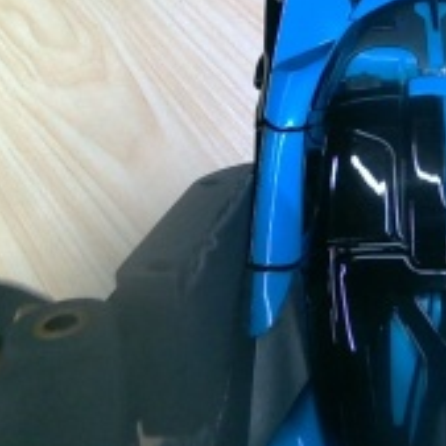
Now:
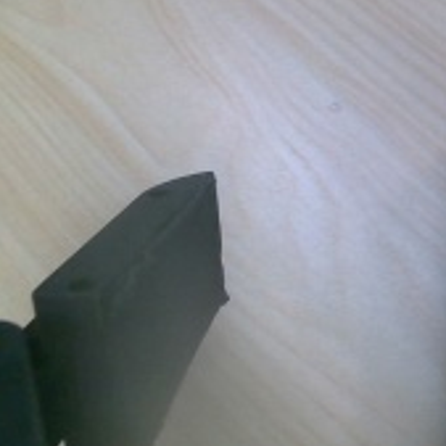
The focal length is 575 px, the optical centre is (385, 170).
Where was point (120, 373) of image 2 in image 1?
on the gripper
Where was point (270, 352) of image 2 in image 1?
out of view
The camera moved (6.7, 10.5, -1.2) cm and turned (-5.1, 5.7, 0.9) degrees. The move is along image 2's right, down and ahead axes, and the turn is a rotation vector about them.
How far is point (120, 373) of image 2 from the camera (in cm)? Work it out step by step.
Match in image 1: it moves with the camera, so can't triangulate
Estimated depth ≈ 6.4 cm
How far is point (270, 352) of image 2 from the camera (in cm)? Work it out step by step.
Match in image 1: out of view, so can't triangulate
Estimated depth ≈ 14.2 cm
